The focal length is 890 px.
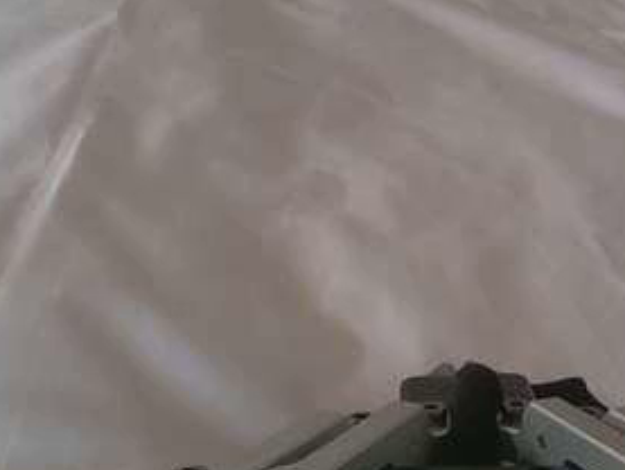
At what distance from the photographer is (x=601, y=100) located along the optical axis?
519mm

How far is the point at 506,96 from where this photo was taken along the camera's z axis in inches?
19.72

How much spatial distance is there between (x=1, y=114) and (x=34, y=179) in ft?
0.187

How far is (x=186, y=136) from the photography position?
380 mm

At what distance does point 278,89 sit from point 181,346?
0.678 ft

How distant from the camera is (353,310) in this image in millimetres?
304

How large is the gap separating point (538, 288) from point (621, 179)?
0.125m

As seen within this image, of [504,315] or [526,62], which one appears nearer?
[504,315]

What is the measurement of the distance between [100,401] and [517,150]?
0.866 feet

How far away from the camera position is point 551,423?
0.175 metres

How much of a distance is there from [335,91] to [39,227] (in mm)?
201

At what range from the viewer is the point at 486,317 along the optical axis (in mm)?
310

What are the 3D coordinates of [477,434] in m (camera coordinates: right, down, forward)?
(0.036, 0.043, 0.192)

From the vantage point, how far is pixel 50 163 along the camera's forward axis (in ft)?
1.112

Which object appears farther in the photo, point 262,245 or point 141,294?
point 262,245

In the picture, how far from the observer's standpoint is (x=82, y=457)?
225 millimetres

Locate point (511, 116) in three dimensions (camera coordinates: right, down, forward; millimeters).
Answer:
(108, -65, 474)

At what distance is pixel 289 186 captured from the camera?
0.366 metres

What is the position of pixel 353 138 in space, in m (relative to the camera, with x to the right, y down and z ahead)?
(0.020, -0.045, 0.415)

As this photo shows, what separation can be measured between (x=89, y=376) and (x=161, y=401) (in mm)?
20

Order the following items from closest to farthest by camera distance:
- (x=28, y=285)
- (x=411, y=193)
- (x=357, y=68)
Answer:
1. (x=28, y=285)
2. (x=411, y=193)
3. (x=357, y=68)

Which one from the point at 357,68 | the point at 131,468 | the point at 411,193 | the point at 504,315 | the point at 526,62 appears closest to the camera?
the point at 131,468

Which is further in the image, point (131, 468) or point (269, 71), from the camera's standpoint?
point (269, 71)
